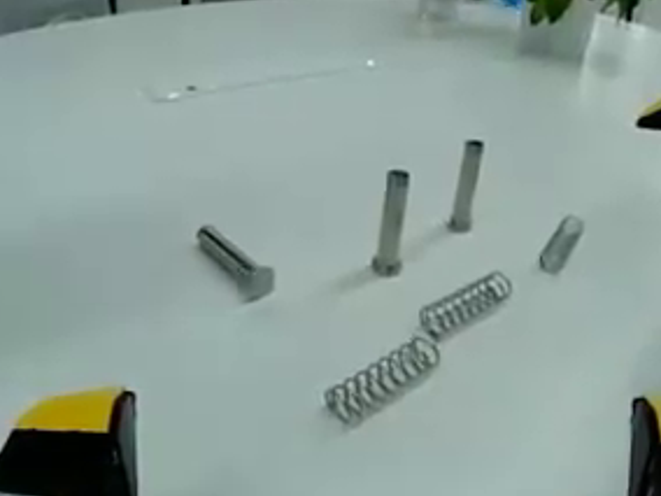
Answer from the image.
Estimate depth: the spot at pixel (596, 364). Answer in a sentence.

The depth is 0.21 m.

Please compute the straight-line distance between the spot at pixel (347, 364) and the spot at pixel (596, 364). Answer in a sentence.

My estimate is 0.12 m.

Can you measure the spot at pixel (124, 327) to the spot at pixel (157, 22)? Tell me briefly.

Estimated: 0.81 m.

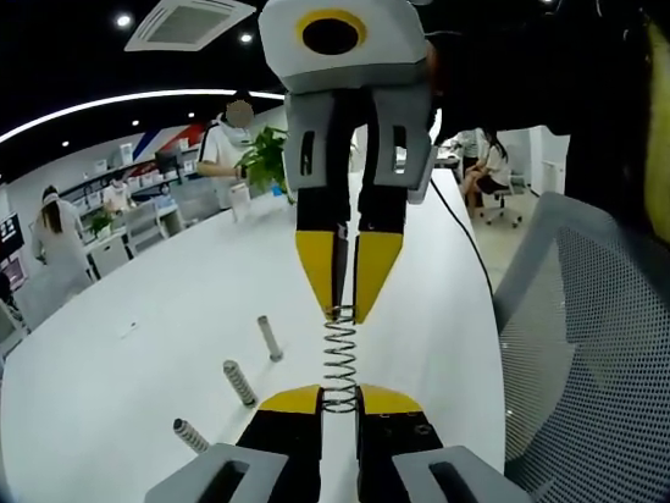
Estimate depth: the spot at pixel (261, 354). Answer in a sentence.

The depth is 0.29 m.

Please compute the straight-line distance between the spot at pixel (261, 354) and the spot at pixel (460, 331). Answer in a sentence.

My estimate is 0.24 m.

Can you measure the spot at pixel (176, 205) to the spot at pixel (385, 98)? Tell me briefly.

Estimated: 3.17 m.

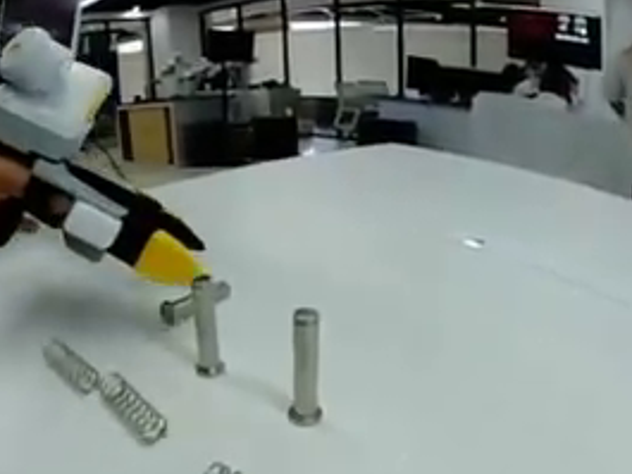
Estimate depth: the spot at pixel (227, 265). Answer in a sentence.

The depth is 0.44 m.

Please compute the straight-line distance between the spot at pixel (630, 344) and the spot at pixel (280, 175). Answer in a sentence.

My estimate is 0.62 m.

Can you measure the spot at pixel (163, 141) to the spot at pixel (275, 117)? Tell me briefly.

Estimated: 1.08 m.

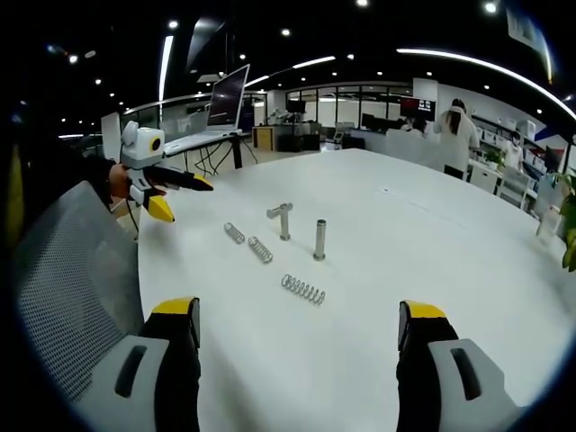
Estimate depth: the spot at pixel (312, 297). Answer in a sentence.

The depth is 0.20 m.

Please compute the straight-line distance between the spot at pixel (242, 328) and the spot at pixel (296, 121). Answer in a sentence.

My estimate is 5.14 m.

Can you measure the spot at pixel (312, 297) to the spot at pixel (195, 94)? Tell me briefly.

Estimated: 6.45 m.

